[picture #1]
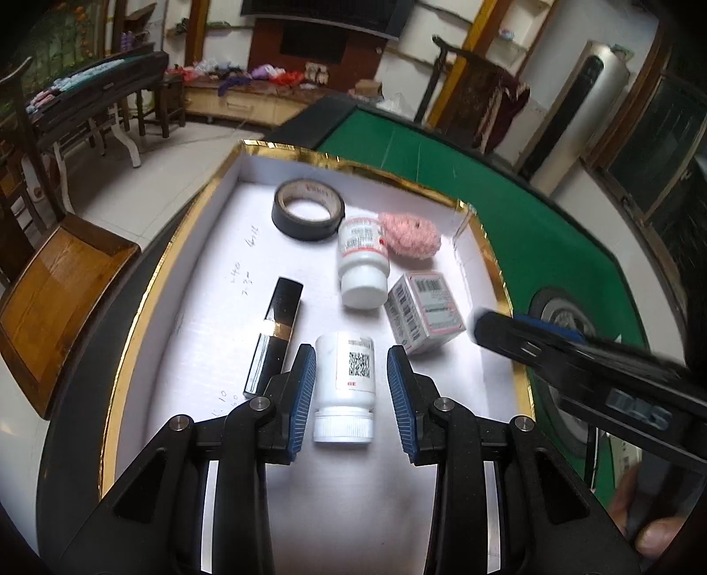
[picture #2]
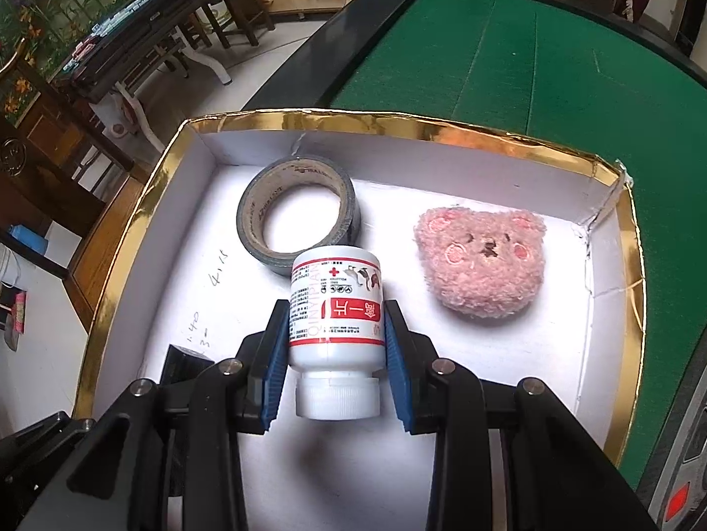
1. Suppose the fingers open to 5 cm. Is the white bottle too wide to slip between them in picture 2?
No.
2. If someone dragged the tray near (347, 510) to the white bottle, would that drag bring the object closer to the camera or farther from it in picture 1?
Farther.
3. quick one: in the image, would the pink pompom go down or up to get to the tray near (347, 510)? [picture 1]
Down.
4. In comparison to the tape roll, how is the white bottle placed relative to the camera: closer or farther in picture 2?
Closer.
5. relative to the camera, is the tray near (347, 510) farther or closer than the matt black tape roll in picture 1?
Closer.
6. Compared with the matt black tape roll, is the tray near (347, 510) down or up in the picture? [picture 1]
Down.
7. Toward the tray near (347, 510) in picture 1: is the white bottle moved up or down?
Down.
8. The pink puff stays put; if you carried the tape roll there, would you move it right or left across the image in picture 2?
Right.
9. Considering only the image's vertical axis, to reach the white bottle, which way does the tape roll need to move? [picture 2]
Down.
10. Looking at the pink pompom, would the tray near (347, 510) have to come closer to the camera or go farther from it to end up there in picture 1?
Farther.
